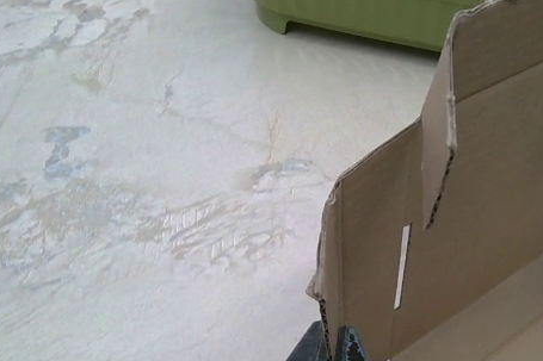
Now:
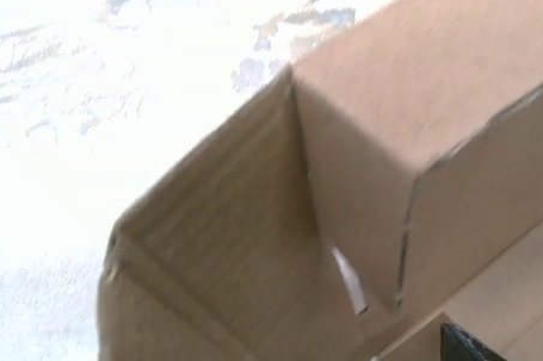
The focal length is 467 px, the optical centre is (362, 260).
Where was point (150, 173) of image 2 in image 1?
[297, 276]
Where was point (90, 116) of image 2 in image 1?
[250, 246]
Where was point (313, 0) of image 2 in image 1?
hidden
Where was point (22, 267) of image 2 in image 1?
[221, 347]
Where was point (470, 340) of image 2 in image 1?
on the gripper
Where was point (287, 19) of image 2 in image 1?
hidden
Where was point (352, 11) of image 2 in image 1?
hidden
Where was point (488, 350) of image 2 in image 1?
on the gripper
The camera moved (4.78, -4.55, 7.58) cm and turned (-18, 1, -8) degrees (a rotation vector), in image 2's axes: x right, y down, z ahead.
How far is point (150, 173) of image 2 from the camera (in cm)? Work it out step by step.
Match in image 1: (297, 276)
Lens distortion: small
Without the rotation = (297, 276) rotated by (18, -1, 8) degrees = (295, 116)
Disparity in x = 295 − 150 = 145 px
Pixels from centre = 295 − 362 = -67 px
Depth = (focal length × move right − pixels from centre × move ahead) / disparity = (467 × 4.78 − (-67) × 7.58) / 145 = (2232.26 − (-507.86)) / 145 = 2740.12 / 145 = 18.9 cm
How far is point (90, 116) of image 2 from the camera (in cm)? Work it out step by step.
Match in image 1: (250, 246)
Lens distortion: small
Without the rotation = (250, 246) rotated by (18, -1, 8) degrees = (247, 75)
Disparity in x = 247 − 90 = 157 px
Pixels from centre = 247 − 362 = -115 px
Depth = (focal length × move right − pixels from centre × move ahead) / disparity = (467 × 4.78 − (-115) × 7.58) / 157 = (2232.26 − (-871.7)) / 157 = 3103.96 / 157 = 19.8 cm
